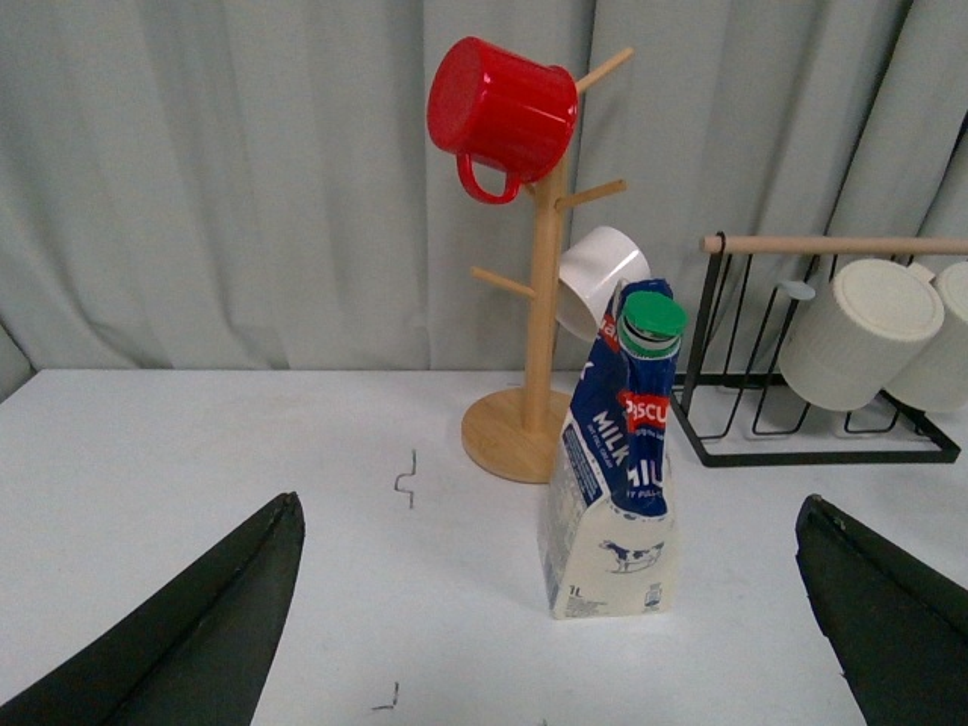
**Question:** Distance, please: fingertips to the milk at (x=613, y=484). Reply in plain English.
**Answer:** I'd put it at 0.222 m.

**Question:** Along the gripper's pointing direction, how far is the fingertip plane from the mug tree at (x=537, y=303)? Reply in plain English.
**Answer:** 0.343 m.

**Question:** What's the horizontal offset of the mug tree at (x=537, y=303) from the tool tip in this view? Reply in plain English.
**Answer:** About 0.032 m to the right, I think.

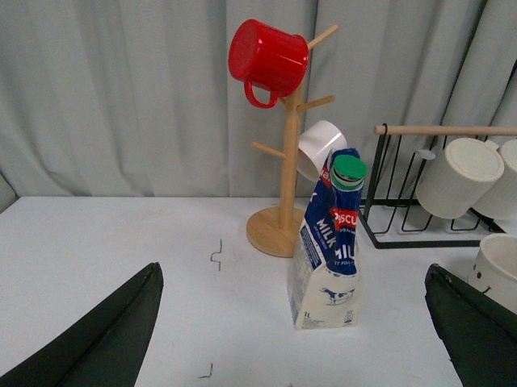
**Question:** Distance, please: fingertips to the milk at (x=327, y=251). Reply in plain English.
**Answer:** I'd put it at 0.221 m.

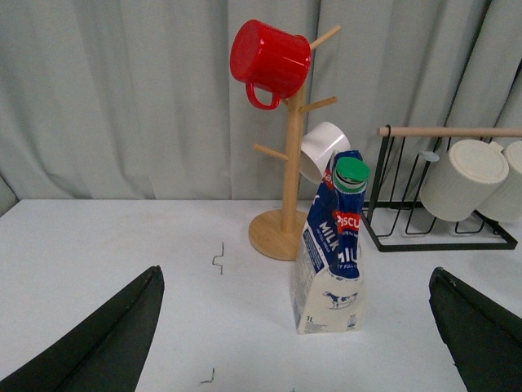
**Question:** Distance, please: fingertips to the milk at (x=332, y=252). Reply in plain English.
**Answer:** I'd put it at 0.221 m.

